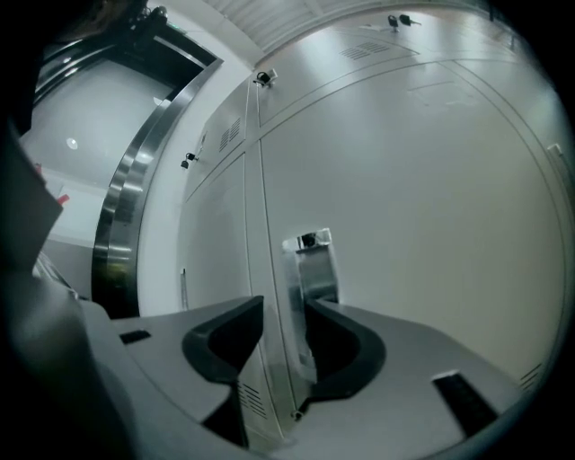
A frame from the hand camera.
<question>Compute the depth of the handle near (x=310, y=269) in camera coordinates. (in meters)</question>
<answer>roughly 0.096 m</answer>
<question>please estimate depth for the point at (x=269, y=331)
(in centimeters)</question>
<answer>roughly 10.6 cm</answer>
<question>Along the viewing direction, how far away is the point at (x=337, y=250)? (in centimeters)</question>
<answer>roughly 8.8 cm</answer>
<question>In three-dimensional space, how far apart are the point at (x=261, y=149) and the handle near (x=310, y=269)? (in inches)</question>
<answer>roughly 6.0 in</answer>
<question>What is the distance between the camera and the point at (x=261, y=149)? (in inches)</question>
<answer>roughly 6.2 in</answer>
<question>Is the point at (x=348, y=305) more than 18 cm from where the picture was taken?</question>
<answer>no</answer>
